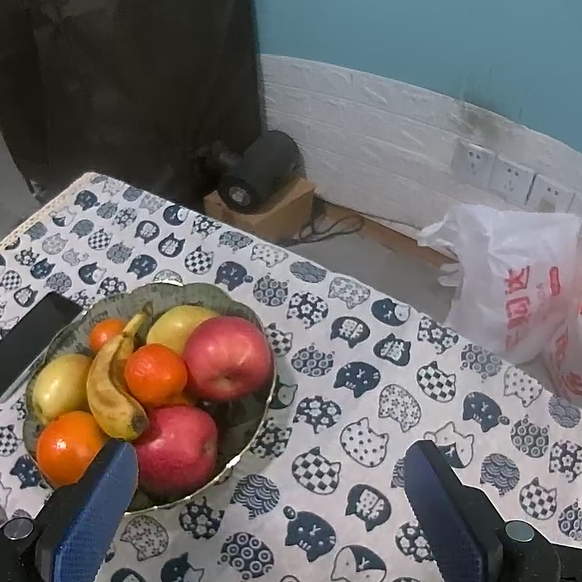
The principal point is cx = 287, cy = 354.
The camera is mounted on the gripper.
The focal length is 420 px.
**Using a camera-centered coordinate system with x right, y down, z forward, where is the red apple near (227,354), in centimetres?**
(-3.3, 1.1, 31.4)

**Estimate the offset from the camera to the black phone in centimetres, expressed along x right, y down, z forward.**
(-30.7, 2.5, 42.2)

